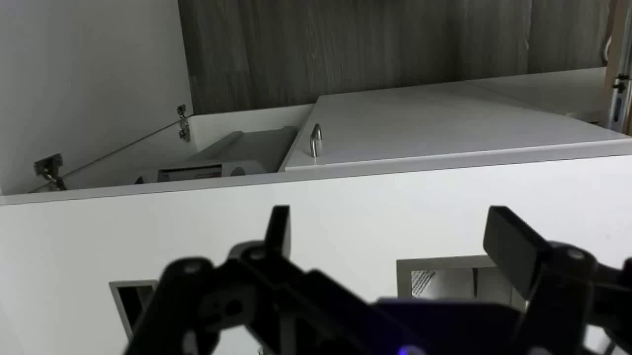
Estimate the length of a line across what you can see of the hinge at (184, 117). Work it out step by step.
True size ≈ 11.8 cm
Endpoints: (184, 104), (186, 141)
Apparent size = √((186 − 184)² + (141 − 104)²) = 37 px
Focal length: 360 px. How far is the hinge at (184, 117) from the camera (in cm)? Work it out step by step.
Depth = focal length × true size ÷ apparent size = 360 × 11.8 ÷ 37 = 114.8 cm
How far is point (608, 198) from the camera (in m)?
0.440
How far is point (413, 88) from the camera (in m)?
1.191
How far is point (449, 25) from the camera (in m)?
1.199
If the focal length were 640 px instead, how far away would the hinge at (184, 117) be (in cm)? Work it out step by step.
Depth = focal length × true size ÷ apparent size = 640 × 11.8 ÷ 37 = 204.1 cm
